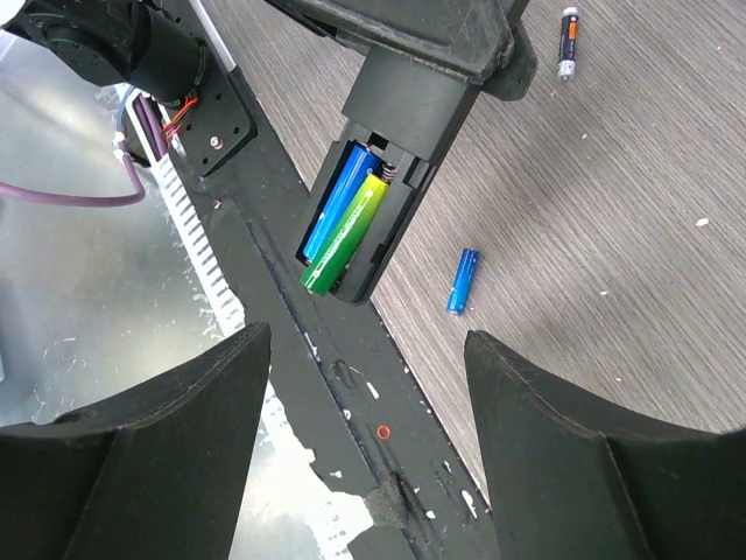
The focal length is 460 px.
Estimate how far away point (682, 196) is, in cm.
24.8
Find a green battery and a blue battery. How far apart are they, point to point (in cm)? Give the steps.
Green battery: pixel (322, 273), depth ≈ 15.1 cm
Blue battery: pixel (361, 163), depth ≈ 14.7 cm
Gap in the image plane ≈ 3.8 cm
Depth gap = 15.1 − 14.7 = 0.4 cm
Distance = √(gap in the image plane² + depth gap²) = √(3.8² + 0.4²) = 3.8 cm
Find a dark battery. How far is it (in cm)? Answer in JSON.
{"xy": [571, 16], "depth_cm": 27.0}
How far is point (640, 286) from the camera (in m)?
0.254
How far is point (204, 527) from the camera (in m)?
0.093
